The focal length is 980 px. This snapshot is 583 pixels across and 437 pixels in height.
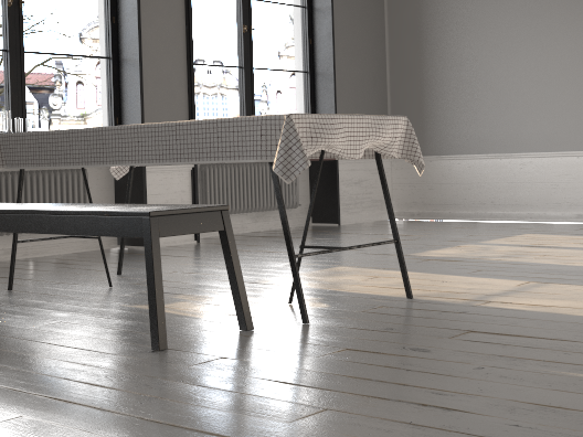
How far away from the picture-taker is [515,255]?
5833mm

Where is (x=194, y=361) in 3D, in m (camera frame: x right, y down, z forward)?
(-0.30, 0.44, 3.05)

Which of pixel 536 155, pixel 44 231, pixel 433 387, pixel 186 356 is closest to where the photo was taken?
pixel 433 387

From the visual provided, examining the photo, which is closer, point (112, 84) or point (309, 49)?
point (112, 84)

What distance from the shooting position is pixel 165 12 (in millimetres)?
7158

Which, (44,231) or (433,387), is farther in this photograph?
(44,231)

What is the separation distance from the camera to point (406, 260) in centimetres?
571

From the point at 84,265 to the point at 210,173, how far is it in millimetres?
2027

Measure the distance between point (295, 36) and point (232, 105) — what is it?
44.1 m

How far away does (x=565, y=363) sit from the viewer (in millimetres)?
2874

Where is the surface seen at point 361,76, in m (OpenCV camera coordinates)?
(0.65, -1.33, 9.08)

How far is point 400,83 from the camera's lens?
367 inches

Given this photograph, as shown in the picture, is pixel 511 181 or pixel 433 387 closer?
pixel 433 387

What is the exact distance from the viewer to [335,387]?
2647 mm

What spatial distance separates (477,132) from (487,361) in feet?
20.1

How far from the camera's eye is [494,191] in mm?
8774

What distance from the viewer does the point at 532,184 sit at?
8.54 metres

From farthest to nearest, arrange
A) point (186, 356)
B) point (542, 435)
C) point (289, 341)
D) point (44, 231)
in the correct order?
point (44, 231) > point (289, 341) > point (186, 356) > point (542, 435)

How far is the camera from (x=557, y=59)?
8312mm

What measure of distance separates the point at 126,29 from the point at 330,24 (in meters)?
2.31

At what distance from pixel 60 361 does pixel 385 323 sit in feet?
3.93

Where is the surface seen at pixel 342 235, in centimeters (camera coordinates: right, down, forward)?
(40, 13, 768)

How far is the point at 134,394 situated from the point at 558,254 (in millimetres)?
3763
